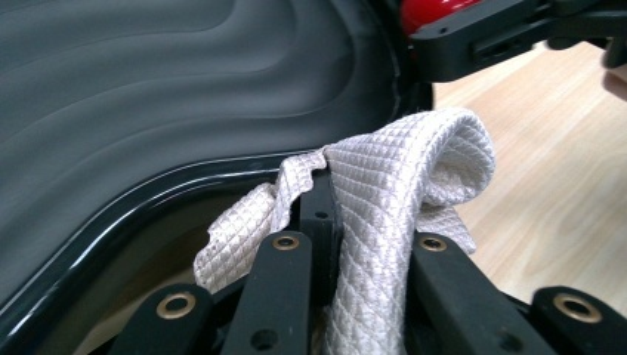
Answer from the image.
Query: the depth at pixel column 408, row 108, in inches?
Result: About 5.9 inches.
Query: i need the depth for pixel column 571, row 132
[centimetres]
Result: 29.7 centimetres or so.
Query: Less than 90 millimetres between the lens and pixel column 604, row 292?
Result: no
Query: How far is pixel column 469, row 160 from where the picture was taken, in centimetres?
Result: Its depth is about 10.1 centimetres.
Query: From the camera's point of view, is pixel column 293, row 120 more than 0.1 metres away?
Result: yes
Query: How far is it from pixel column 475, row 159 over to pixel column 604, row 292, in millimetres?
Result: Around 194 millimetres.
